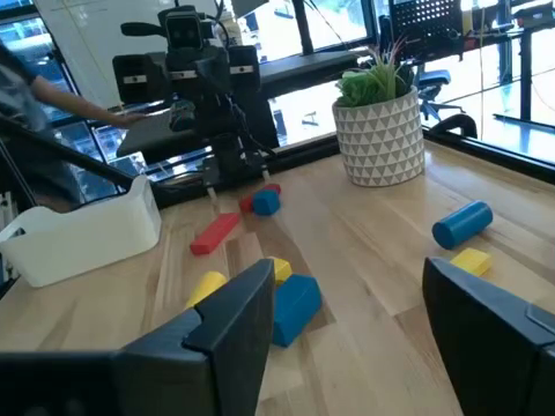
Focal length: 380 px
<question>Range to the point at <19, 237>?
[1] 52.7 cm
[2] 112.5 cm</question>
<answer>1</answer>
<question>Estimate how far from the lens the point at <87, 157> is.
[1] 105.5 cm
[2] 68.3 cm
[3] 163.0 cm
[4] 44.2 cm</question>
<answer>2</answer>
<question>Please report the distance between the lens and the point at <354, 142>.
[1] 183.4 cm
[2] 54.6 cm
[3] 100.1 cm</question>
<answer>2</answer>
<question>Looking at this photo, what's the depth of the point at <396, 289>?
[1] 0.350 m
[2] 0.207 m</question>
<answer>1</answer>
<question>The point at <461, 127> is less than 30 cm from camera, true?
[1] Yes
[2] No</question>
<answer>2</answer>
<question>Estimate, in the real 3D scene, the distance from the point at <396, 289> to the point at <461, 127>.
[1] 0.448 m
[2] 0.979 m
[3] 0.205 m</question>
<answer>1</answer>
